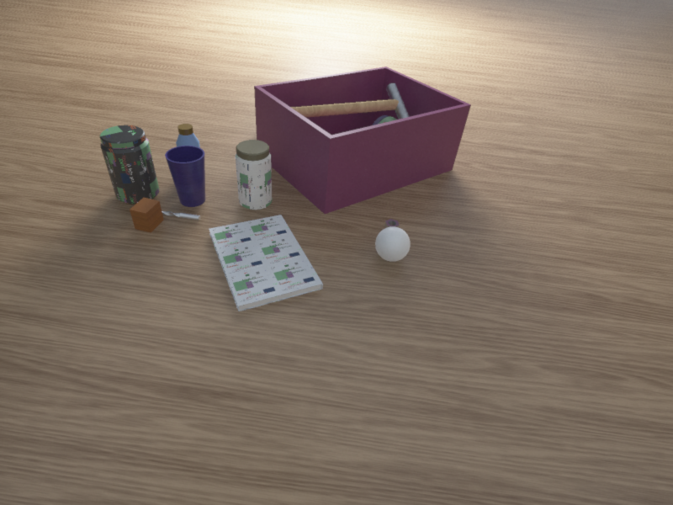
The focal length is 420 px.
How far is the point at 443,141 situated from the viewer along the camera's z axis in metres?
0.983

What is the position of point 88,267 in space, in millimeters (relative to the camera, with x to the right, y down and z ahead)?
(-419, 25, 705)

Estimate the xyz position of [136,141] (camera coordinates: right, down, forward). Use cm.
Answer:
(-37.4, -20.7, 78.1)

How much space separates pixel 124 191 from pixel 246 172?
247 mm

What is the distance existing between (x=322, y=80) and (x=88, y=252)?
2.159 feet

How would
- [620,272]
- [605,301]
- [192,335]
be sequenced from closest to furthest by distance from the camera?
[192,335] < [605,301] < [620,272]

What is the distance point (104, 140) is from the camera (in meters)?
0.767

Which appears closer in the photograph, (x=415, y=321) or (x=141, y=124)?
(x=415, y=321)

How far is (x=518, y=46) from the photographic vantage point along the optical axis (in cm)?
217.2

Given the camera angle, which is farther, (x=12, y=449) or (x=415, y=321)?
(x=415, y=321)

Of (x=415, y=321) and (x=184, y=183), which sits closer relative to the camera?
(x=415, y=321)

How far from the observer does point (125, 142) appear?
0.768 metres

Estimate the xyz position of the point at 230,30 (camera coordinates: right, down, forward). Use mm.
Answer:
(-496, -1041, 1960)

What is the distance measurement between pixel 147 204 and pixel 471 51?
5.973 ft

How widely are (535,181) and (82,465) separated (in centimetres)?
107.6

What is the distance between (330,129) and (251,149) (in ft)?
1.285

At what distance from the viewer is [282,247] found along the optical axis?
766 mm

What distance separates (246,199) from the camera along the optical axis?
2.783 ft

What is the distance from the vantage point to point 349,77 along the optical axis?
3.530 ft

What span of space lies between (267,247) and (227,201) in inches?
7.54

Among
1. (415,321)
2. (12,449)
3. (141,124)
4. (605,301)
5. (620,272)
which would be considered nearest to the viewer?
(12,449)

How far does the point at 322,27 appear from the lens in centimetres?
215.6

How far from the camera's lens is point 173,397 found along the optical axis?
0.538 metres
